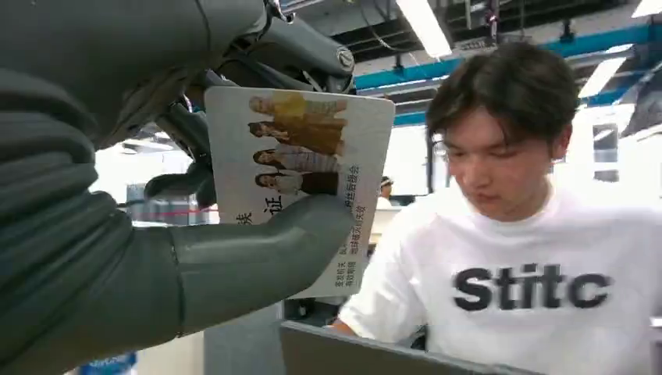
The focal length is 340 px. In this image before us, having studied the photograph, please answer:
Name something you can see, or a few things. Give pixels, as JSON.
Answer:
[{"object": "white card", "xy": [311, 141]}]

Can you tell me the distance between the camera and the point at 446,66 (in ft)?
11.506
